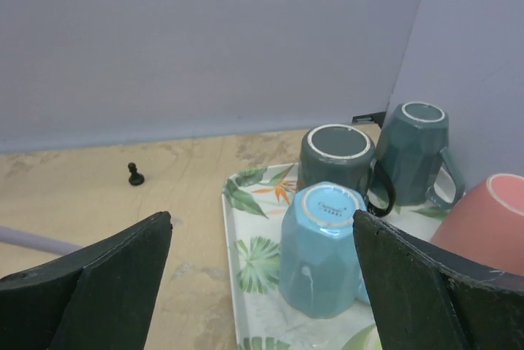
<question>Comparing the green mug near (414, 153) with the tray near (275, 327), which one lies closer to the fingertips of the gripper?</question>
<answer>the tray</answer>
<question>are your jaws left of the pink mug near (498, 229)? (Y/N)</question>
<answer>Y</answer>
<question>Up or down in the image: which way must the tray near (275, 327) move to reach the pink mug near (498, 229)?</question>
<answer>up</answer>
<question>Does 4 centimeters of forward motion undershoot the pink mug near (498, 229), in terms of where the gripper's fingertips end up? (Y/N)</question>
<answer>Y</answer>
